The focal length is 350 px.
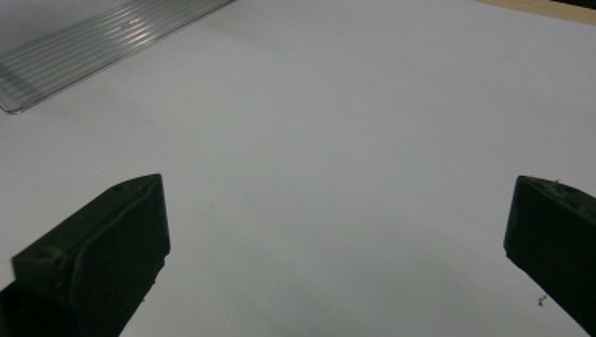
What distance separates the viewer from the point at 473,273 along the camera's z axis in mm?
157

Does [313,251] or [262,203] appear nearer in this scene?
[313,251]

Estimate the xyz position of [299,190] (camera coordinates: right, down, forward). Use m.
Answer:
(0.001, 0.012, 0.194)

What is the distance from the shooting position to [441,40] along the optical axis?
28.7 cm

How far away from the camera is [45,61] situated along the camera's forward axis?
300 mm

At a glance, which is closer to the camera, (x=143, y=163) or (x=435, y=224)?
(x=435, y=224)

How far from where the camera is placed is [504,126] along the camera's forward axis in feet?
0.711

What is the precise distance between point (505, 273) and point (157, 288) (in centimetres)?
16.0

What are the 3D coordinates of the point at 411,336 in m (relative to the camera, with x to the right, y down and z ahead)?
(0.047, 0.069, 0.142)

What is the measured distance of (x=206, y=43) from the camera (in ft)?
1.001

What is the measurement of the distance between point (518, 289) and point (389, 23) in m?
0.246

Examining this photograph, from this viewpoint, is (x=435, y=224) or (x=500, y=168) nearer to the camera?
(x=435, y=224)

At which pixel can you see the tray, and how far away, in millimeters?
(103, 40), 318 millimeters

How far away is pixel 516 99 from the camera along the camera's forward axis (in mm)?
233

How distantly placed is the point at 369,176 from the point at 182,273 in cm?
11.0

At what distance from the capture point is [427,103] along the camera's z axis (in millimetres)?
237

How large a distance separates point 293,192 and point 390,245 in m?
0.059

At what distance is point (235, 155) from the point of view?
0.703 ft
